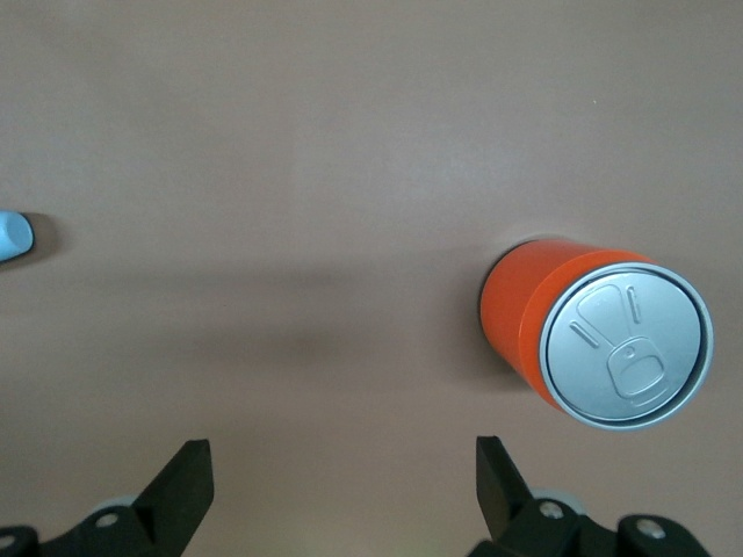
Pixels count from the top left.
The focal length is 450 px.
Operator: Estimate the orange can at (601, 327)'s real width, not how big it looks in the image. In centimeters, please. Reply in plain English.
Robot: The orange can at (601, 327) is roughly 16.5 centimeters across.
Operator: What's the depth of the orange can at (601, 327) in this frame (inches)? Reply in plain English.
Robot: The orange can at (601, 327) has a depth from the camera of 16.5 inches.
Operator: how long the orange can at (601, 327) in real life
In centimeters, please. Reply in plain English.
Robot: The span of the orange can at (601, 327) along its longest direction is 25.0 centimeters.
